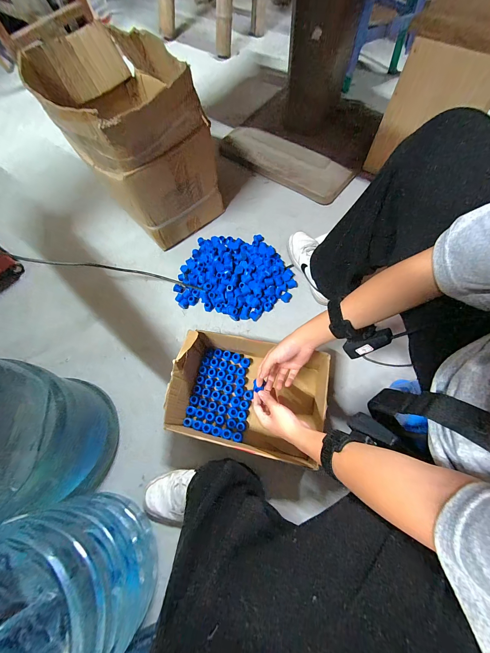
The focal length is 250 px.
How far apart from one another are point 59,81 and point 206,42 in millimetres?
932

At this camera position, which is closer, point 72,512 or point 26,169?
point 72,512

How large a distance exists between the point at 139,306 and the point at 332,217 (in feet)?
2.185

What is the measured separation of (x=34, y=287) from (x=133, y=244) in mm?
326

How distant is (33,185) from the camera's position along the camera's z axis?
918 mm

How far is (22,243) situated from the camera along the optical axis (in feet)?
2.700

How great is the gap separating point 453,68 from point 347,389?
2.517ft

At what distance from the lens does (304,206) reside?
0.836m

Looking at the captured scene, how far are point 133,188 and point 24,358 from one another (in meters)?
0.532

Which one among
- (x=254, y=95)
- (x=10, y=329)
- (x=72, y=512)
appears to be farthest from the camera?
(x=254, y=95)

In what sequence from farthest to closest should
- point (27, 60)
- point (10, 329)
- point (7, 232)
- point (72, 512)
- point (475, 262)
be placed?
point (7, 232)
point (10, 329)
point (27, 60)
point (72, 512)
point (475, 262)

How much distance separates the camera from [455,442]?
238 mm

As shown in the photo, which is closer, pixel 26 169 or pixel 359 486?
pixel 359 486

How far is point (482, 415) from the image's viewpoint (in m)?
0.229

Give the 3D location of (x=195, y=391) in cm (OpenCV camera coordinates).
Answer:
(-11.9, 15.6, 60.3)

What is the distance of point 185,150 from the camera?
614 millimetres

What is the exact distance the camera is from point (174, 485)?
19.79 inches

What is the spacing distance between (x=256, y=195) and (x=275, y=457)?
0.802 meters

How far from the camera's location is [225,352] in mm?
635

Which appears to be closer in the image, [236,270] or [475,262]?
[475,262]

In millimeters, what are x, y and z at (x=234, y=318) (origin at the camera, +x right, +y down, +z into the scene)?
(-28, -23, 693)

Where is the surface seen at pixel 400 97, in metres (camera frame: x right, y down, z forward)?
(0.403, -0.594, 0.647)

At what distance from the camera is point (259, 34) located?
3.879ft
